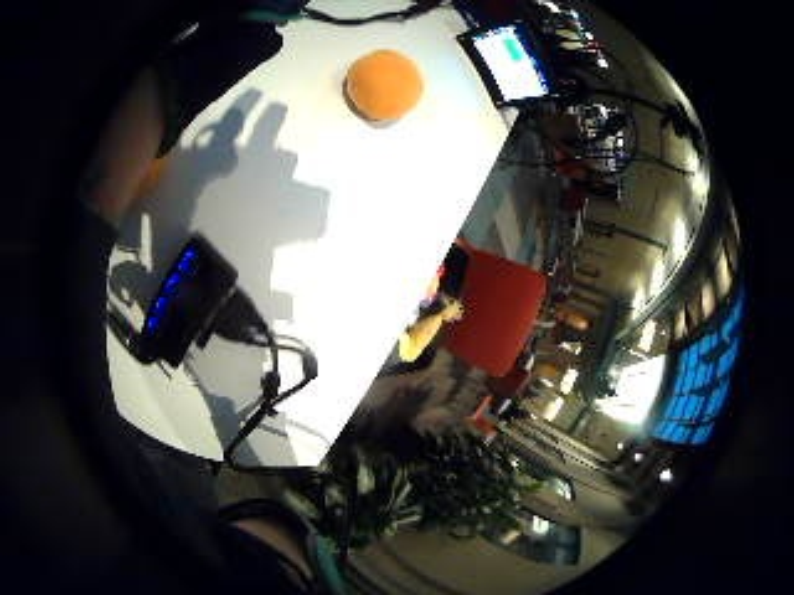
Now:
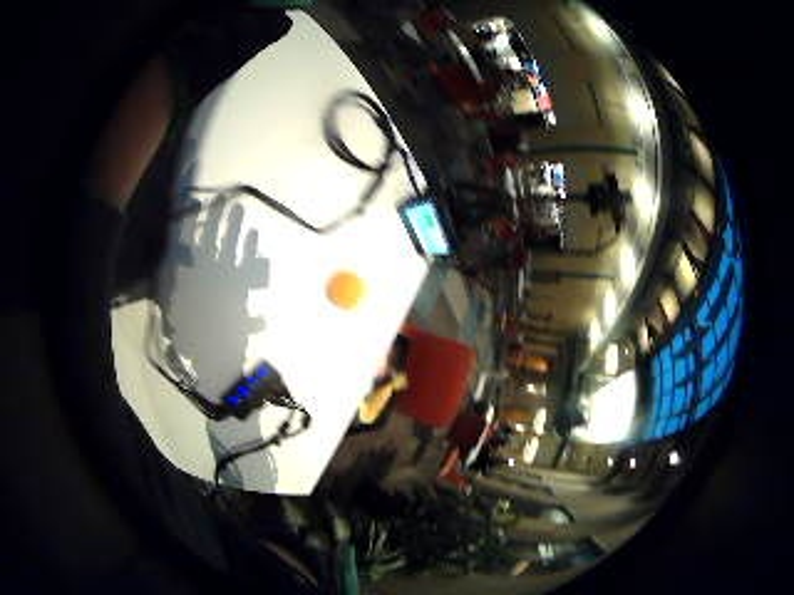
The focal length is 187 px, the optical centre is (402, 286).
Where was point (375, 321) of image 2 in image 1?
[439, 175]
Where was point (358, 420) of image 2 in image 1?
[397, 356]
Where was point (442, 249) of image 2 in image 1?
[534, 92]
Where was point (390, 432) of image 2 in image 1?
[431, 370]
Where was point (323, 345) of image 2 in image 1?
[333, 193]
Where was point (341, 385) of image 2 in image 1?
[369, 290]
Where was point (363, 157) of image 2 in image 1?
out of view
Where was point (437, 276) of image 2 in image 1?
[490, 204]
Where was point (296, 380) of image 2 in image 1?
[269, 266]
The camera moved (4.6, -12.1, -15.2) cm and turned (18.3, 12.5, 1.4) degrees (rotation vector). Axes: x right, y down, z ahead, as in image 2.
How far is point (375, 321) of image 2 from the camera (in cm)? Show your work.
Match in image 1: (439, 175)
Lens distortion: too large to triangulate
Depth by eye ≈ 35.7 cm
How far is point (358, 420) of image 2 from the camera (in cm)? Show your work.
Match in image 1: (397, 356)
Lens distortion: too large to triangulate
Depth by eye ≈ 56.2 cm
